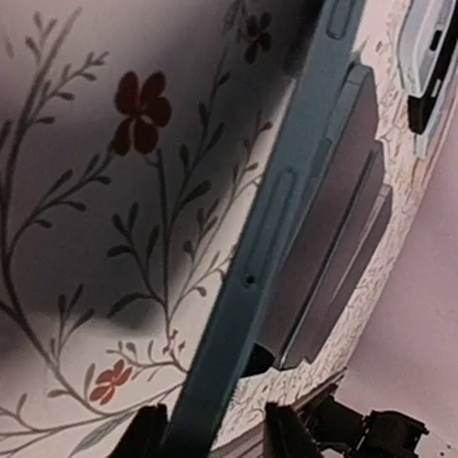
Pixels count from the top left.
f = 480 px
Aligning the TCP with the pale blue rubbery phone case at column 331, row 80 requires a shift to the right.
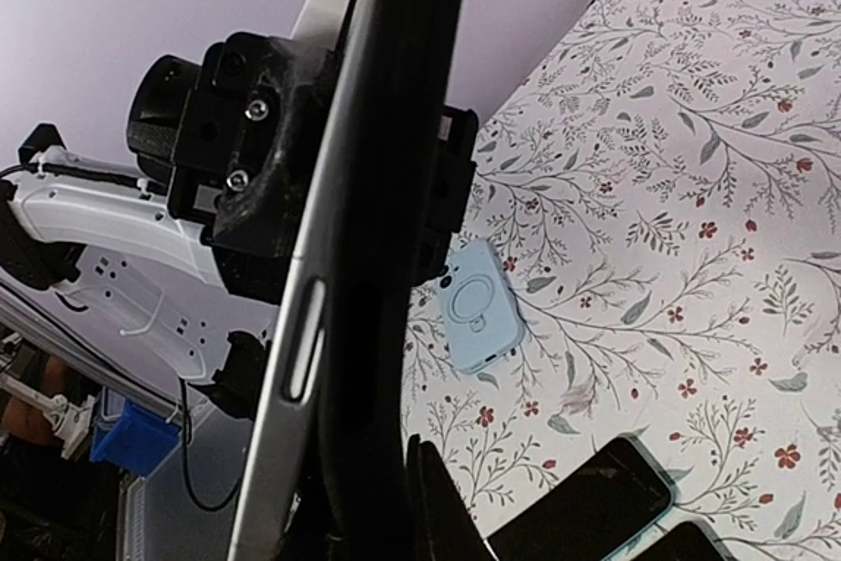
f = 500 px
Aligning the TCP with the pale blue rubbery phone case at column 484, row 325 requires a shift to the right.
